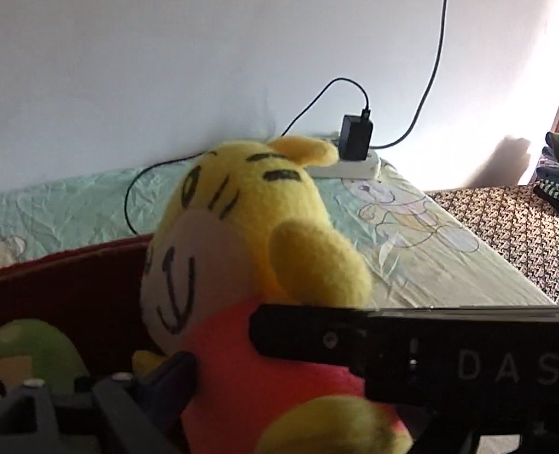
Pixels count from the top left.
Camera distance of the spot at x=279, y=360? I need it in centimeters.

10.9 cm.

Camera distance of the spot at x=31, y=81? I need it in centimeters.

45.6 cm.

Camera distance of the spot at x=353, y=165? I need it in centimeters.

62.7 cm.

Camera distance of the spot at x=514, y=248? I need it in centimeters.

78.2 cm.

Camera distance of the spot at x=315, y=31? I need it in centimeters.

62.7 cm.

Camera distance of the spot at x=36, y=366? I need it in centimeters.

16.2 cm.

